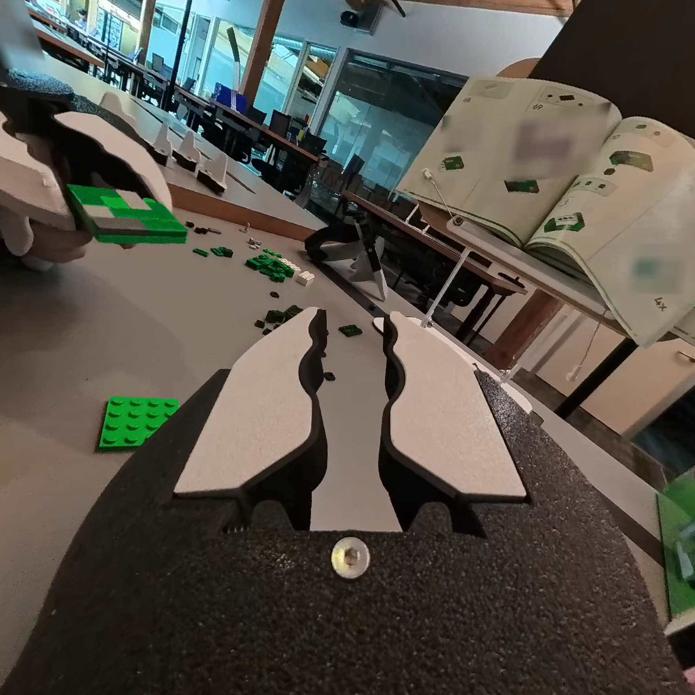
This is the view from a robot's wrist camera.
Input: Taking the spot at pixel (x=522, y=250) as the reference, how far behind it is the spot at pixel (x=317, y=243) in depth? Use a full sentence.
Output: The distance from the camera to the spot at pixel (x=317, y=243) exceeds that to the spot at pixel (x=522, y=250) by 185 millimetres.
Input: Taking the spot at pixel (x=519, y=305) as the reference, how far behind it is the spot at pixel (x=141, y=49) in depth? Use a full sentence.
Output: The distance from the camera to the spot at pixel (x=141, y=49) exceeds that to the spot at pixel (x=519, y=305) by 1511 millimetres.
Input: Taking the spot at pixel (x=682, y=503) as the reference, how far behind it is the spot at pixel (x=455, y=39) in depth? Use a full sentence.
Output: The distance from the camera to the spot at pixel (x=455, y=39) exceeds that to the spot at pixel (x=682, y=503) by 3376 millimetres.
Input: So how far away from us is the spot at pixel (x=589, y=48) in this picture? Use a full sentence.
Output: Looking through the camera, the spot at pixel (x=589, y=48) is about 352 millimetres away.
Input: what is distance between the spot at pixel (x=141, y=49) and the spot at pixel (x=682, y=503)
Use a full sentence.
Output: The segment joining the spot at pixel (x=141, y=49) and the spot at pixel (x=682, y=503) has a length of 7556 millimetres.
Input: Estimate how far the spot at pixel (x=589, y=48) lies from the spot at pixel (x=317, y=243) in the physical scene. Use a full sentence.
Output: The distance separating the spot at pixel (x=317, y=243) and the spot at pixel (x=589, y=48) is roughly 420 millimetres.
